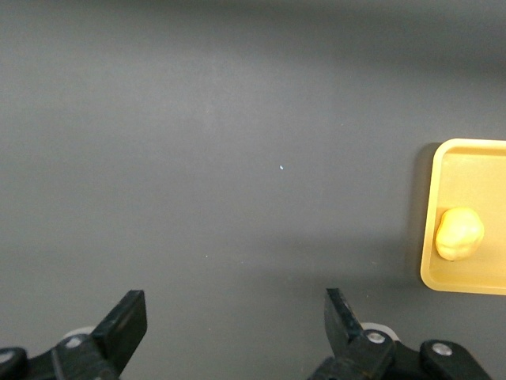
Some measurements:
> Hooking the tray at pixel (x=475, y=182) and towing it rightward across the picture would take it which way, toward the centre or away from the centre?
Away from the centre.
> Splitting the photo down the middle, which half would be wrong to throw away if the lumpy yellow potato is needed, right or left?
Right.
